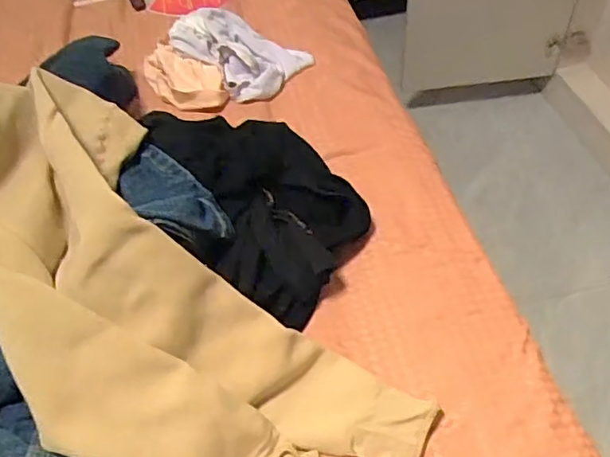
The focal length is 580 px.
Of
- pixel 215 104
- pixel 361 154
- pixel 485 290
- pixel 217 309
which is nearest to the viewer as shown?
pixel 217 309

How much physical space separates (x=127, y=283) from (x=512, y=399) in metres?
0.388

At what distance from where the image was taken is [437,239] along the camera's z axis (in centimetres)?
72.5

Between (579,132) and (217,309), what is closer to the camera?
(217,309)

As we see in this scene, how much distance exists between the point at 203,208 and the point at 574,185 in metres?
1.087

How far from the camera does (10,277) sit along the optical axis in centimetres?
50.8

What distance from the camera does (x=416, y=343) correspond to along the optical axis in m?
0.629

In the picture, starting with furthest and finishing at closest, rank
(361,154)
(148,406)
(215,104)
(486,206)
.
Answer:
(486,206), (215,104), (361,154), (148,406)

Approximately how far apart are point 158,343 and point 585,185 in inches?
47.57

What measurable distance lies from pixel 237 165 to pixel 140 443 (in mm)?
337

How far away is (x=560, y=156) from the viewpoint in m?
1.504

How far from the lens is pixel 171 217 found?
58.1cm

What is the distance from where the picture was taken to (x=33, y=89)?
2.225ft

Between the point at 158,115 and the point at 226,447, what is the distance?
1.370 ft

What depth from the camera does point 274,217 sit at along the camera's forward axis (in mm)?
681

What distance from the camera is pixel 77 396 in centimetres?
49.8

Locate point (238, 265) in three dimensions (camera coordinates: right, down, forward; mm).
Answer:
(-72, 40, 635)

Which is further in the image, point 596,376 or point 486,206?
point 486,206

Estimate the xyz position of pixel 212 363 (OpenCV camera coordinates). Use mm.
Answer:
(-90, 131, 567)

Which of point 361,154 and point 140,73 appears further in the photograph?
point 140,73

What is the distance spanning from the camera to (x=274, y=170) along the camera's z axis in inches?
28.33

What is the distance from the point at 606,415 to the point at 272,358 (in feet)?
2.632

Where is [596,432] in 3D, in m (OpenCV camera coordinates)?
(0.541, 0.380, 1.087)
